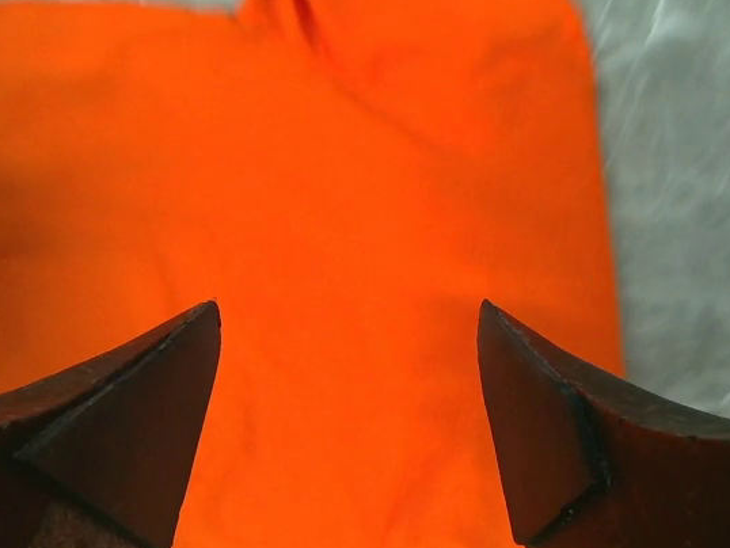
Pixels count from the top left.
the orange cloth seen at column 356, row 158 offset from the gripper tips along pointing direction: 13.8 centimeters.
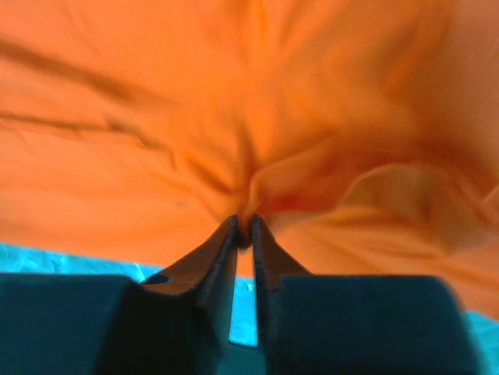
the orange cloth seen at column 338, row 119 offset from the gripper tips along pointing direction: 4.3 centimeters.
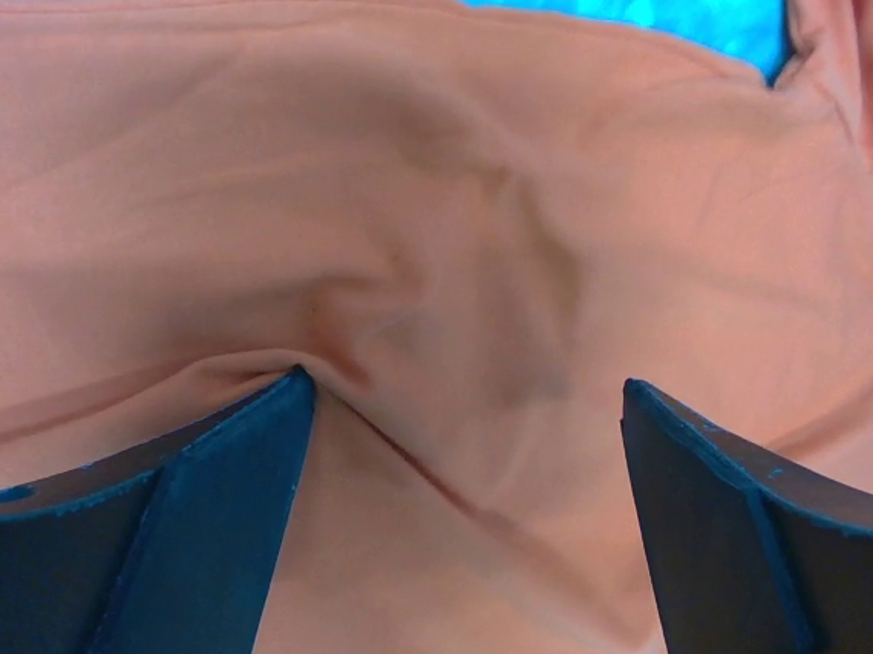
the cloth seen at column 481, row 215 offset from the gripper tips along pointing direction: 4.4 centimeters.
